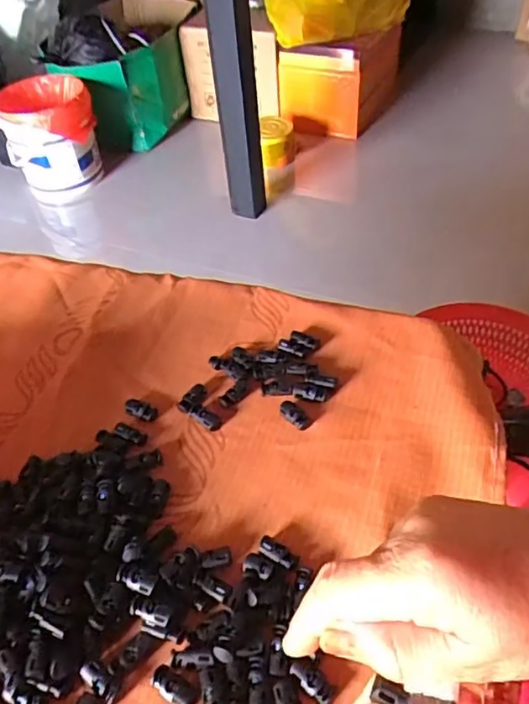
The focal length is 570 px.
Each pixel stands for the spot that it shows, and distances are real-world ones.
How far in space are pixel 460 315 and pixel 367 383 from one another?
431 millimetres

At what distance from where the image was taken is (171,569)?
36.7 centimetres

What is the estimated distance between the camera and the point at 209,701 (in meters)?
0.322

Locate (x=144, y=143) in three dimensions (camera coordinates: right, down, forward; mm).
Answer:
(-387, -671, 1810)

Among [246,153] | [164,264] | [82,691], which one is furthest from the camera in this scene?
[164,264]

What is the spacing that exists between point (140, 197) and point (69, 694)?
1.445 meters

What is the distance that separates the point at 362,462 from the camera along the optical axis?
0.432m

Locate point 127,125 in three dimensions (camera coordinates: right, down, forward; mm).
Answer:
(-423, -698, 1734)

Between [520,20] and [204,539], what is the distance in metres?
2.696

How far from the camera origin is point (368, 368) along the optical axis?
49.4 cm

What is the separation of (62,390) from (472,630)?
382 millimetres

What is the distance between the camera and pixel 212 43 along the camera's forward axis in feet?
3.691

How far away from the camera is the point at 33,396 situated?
507 millimetres

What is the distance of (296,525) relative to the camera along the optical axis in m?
0.401

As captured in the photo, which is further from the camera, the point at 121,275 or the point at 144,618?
the point at 121,275

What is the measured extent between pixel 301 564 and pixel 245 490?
2.78 inches

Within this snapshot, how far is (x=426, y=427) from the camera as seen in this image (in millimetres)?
444

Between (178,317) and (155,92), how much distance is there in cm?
136.5

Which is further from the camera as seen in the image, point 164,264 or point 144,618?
point 164,264

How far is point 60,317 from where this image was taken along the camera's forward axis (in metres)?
0.564

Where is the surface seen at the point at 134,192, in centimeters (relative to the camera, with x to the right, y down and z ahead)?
(-37.2, -45.8, 162.0)

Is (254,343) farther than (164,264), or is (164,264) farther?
(164,264)

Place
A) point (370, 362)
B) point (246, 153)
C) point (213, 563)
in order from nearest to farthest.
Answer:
point (213, 563) < point (370, 362) < point (246, 153)
